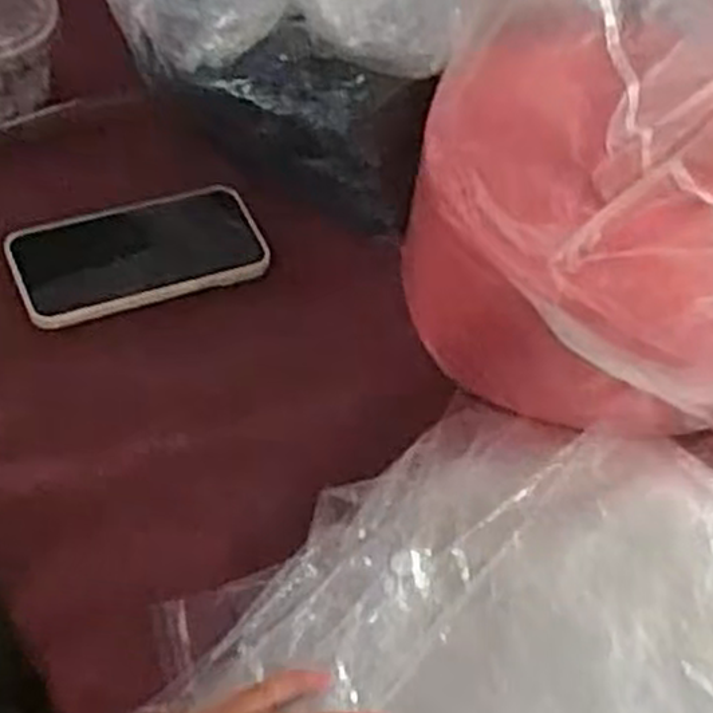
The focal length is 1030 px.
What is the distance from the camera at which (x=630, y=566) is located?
0.57 meters

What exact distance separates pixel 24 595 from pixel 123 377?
0.15 m

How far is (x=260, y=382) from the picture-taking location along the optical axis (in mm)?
647

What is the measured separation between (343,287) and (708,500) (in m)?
0.27

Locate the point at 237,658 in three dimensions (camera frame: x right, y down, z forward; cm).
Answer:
(-6.2, 15.9, 52.8)

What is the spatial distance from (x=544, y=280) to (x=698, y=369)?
0.09 m

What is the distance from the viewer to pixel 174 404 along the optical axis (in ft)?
2.08

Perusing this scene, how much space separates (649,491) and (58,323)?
377 millimetres

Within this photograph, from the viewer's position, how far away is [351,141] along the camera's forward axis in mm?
706

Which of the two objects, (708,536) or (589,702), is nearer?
(589,702)

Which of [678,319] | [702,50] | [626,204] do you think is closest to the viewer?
[678,319]

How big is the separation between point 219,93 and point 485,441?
29.4 cm

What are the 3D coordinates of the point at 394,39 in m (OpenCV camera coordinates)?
(0.024, -0.195, 0.653)

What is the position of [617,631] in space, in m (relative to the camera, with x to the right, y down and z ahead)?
(0.143, 0.151, 0.549)

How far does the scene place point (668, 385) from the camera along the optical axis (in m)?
0.55

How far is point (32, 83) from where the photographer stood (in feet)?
2.41

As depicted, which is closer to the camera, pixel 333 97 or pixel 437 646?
pixel 437 646

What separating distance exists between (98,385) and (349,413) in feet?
0.51

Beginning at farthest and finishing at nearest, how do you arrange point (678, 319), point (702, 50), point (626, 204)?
point (702, 50), point (626, 204), point (678, 319)

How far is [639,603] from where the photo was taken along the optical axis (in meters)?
0.56

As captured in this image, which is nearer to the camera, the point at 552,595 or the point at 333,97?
the point at 552,595

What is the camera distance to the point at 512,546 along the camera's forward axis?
1.862 feet

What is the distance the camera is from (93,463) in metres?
0.61
